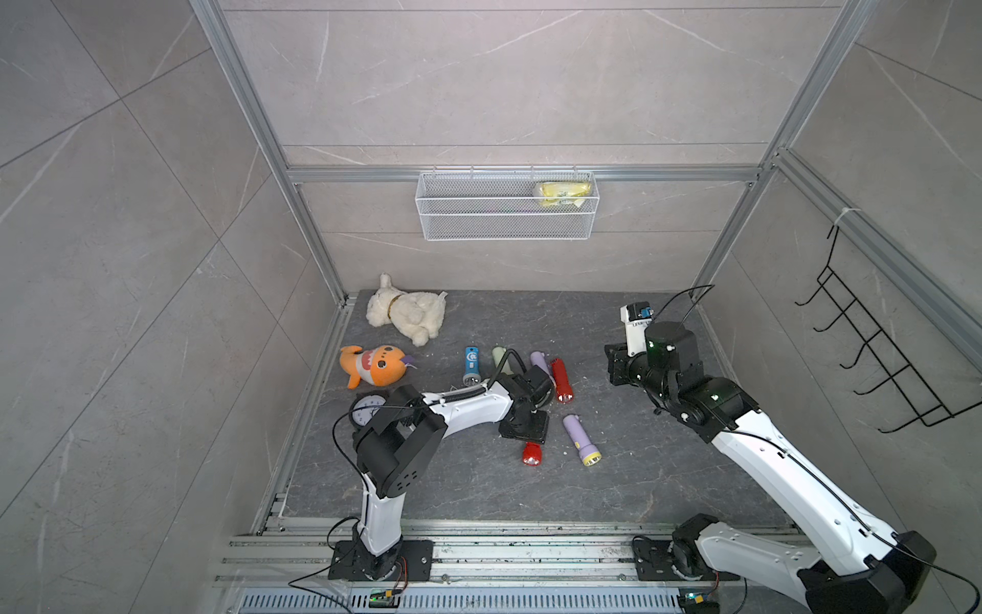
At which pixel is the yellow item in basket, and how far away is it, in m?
(558, 192), 0.861 m
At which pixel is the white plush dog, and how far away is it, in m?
(420, 315), 1.044 m
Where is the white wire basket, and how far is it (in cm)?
(533, 205), 91.8 cm
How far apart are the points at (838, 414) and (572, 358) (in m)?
0.58
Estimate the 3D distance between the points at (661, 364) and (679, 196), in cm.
65.5
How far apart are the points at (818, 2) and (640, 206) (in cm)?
47.6
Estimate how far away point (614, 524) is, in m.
0.81
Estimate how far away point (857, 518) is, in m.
0.41
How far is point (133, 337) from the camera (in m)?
0.57
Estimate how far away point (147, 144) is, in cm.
59.4
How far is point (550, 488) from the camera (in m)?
0.85
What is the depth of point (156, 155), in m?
0.61
